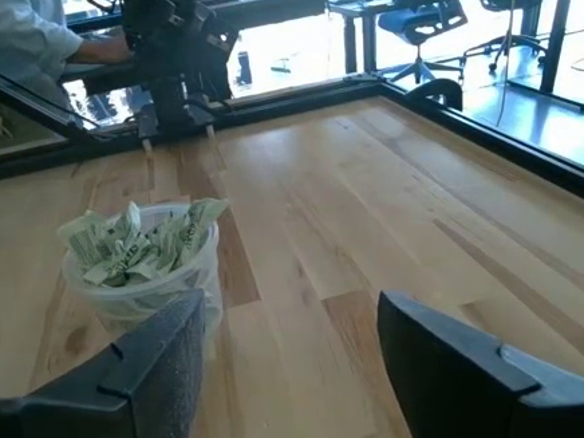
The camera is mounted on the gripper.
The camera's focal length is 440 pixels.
how much further forward from fingertips to the cup at (143, 296)
(Unit: cm) Tell me briefly.
About 13.4 cm, forward only.

Is the cup at (143, 296) found on the right side of the jaws from the camera's view? Return a boolean.
False

